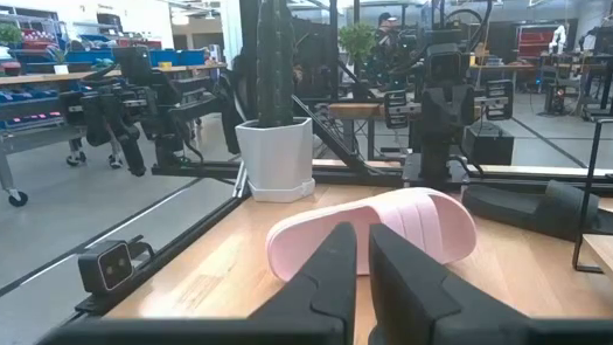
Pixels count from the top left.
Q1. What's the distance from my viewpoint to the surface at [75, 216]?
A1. Approximately 275.4 cm.

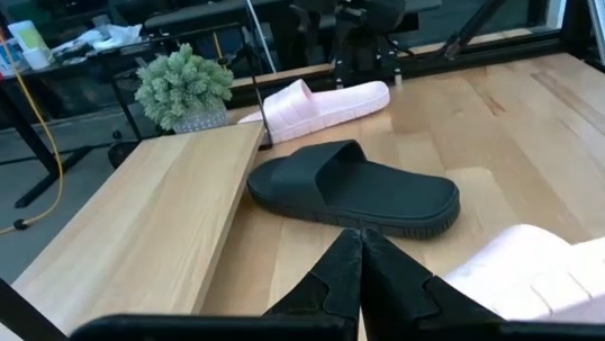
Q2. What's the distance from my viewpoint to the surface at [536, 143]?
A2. Approximately 42.2 cm.

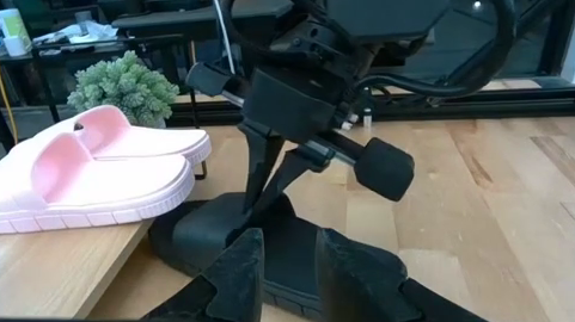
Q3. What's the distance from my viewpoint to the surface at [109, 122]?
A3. Approximately 46.0 cm.

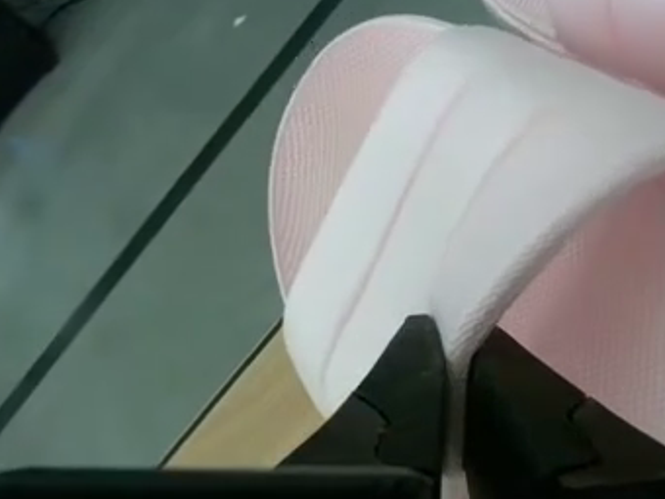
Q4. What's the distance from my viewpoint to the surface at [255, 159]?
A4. Approximately 156.6 cm.

